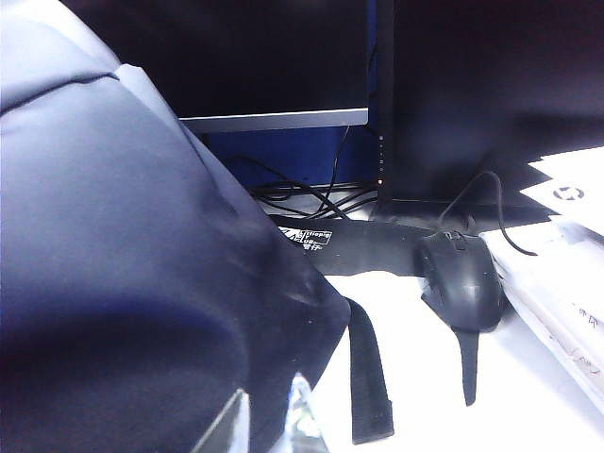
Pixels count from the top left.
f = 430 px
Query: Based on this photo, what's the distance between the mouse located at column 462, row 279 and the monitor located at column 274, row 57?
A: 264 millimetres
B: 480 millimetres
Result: A
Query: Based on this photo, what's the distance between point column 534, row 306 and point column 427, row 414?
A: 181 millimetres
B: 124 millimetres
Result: B
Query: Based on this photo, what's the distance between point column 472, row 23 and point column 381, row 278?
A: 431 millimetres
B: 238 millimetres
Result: B
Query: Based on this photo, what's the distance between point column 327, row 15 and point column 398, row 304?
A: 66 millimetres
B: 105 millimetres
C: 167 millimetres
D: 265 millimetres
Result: D
